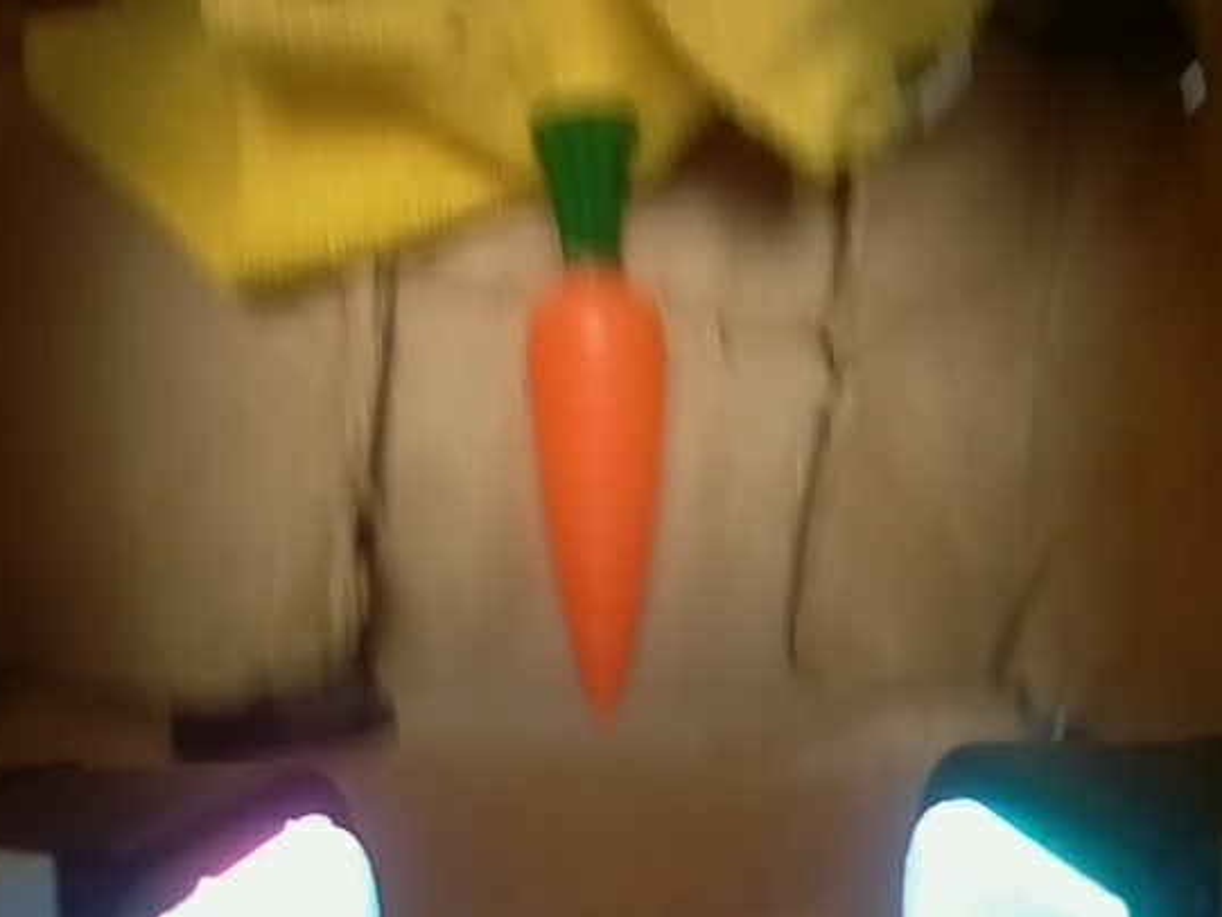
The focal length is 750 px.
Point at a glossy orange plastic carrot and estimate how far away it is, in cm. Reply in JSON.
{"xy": [597, 464], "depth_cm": 15.6}
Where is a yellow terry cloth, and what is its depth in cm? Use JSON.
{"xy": [317, 159], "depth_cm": 14.8}
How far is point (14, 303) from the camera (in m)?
0.150
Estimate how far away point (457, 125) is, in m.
0.145
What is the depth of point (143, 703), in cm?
16.5
